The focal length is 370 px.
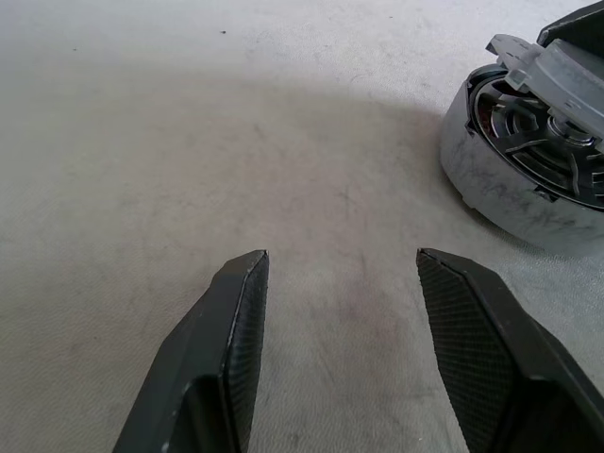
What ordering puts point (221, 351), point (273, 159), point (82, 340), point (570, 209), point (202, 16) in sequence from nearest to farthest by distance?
point (221, 351)
point (82, 340)
point (570, 209)
point (273, 159)
point (202, 16)

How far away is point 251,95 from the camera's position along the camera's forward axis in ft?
0.49

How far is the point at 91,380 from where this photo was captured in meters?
0.08

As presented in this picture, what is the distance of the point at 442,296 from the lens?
3.73 inches

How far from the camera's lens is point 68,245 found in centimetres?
9.9

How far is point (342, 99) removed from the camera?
159 millimetres

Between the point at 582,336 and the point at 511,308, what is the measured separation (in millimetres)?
63

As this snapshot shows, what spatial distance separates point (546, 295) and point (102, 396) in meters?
0.12

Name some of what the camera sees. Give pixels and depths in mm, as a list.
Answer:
- housing (528,160): 114 mm
- rotor (544,142): 119 mm

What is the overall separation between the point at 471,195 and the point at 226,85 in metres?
0.10

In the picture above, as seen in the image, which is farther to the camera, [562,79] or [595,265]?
[595,265]

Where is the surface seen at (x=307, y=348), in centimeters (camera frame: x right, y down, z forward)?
(0.2, 3.0, 9.2)

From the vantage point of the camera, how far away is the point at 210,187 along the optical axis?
119mm

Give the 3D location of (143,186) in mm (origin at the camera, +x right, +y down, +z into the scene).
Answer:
(-48, -13, 115)

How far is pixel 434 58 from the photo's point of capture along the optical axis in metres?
0.20

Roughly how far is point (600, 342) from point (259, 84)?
0.487 ft

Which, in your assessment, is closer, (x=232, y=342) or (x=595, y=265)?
(x=232, y=342)

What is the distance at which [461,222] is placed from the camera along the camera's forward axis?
12.8 centimetres
